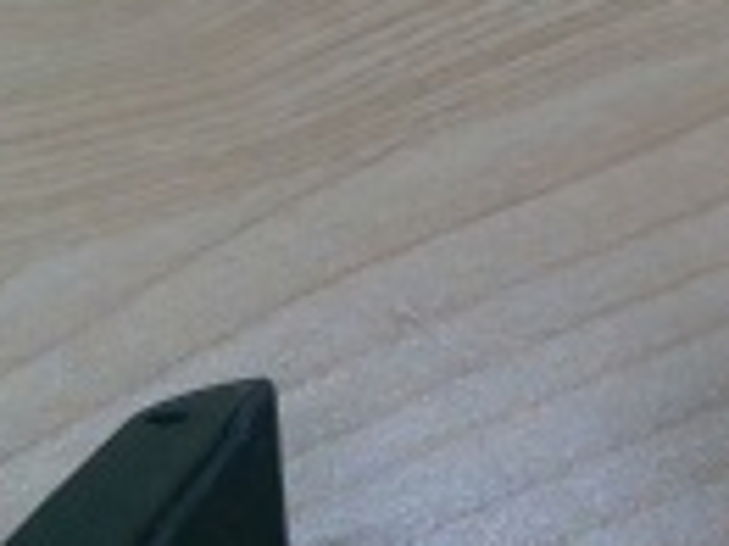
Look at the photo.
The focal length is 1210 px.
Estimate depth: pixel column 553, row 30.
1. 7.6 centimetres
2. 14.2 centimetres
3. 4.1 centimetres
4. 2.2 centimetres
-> 2
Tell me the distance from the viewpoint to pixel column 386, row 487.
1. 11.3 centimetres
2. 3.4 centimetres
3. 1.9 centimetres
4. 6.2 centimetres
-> 1
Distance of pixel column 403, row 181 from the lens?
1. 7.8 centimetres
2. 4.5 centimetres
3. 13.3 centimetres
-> 3
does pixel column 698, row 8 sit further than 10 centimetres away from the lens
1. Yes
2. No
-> 1
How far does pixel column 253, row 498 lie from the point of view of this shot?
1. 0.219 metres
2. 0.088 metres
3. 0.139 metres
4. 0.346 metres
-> 2
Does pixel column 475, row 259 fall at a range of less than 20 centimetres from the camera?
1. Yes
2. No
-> 1
